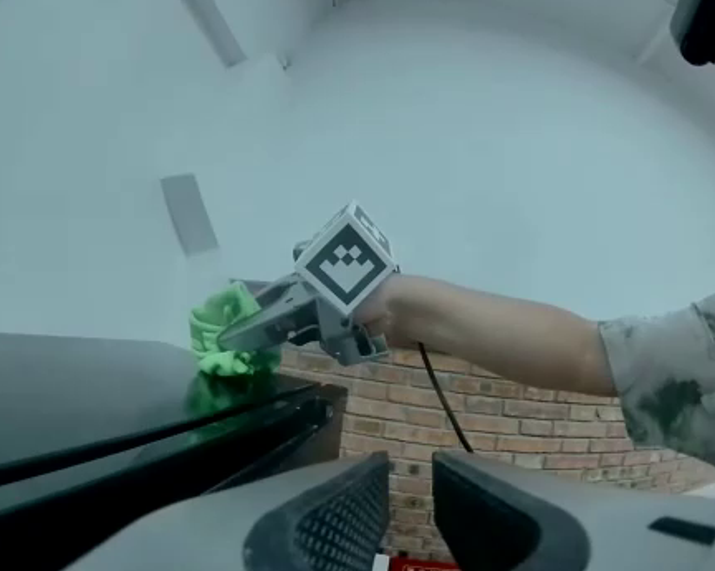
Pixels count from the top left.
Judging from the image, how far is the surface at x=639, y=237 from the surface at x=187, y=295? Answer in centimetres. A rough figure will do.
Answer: approx. 145 centimetres
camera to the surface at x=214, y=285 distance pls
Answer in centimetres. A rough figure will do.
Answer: approx. 73 centimetres
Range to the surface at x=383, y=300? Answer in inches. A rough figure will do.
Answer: approx. 10 inches
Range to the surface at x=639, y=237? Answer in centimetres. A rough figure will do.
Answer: approx. 51 centimetres
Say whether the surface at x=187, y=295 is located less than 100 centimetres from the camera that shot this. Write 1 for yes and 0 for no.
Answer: 1
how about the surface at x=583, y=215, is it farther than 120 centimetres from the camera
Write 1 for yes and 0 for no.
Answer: 0
